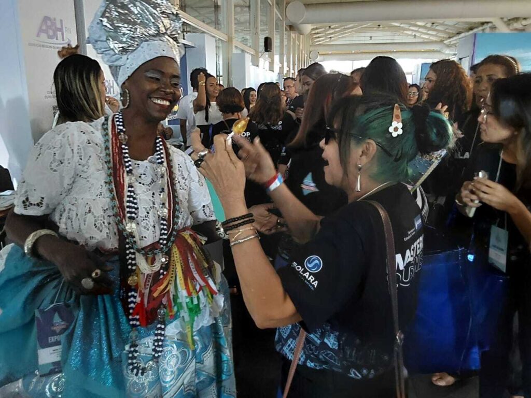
The distance between the lens and the lanyard at (496, 182) is 1.6 m.
From the lens, the gold hair clip at (396, 122) is about 1.1 m away.
Of the event badge with blue print at (499, 247) and the beaded necklace at (153, 261), the shallower in depth is the beaded necklace.
Along the camera's viewing axis, the silver bracelet at (34, 240) is 1.1 m out.
In terms of distance to the camera, between the black sunglasses at (334, 135) and the point at (0, 131) the larger belongs to the point at (0, 131).
The vector from the event badge with blue print at (499, 247) to the beaded necklace at (153, 261) has a length of 1.0 m.
The depth of the point at (74, 66) is 1.7 m.
Looking through the camera, the point at (441, 211) is about 1.8 m away.
